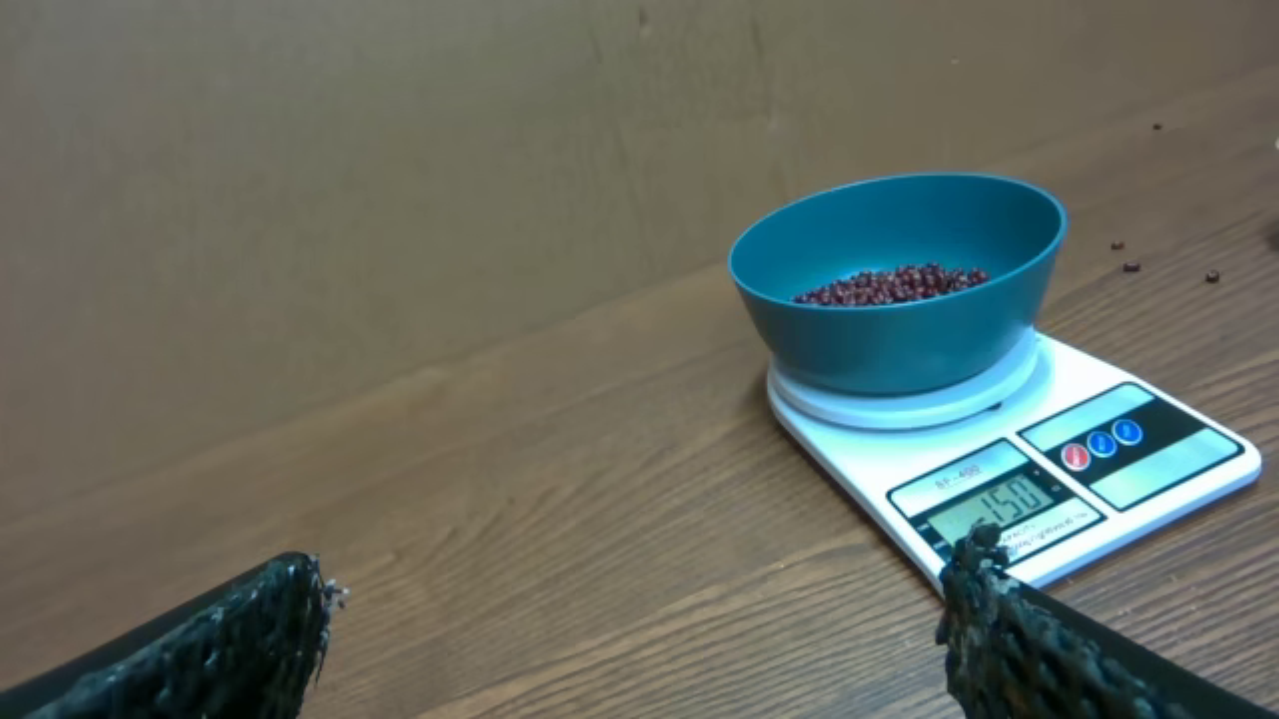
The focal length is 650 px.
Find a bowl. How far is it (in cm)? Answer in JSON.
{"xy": [970, 220], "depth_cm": 38.1}
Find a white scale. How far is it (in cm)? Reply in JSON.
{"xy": [1050, 448], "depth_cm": 29.4}
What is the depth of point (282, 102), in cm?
49.8
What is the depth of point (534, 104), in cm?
54.5
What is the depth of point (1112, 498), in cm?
26.7
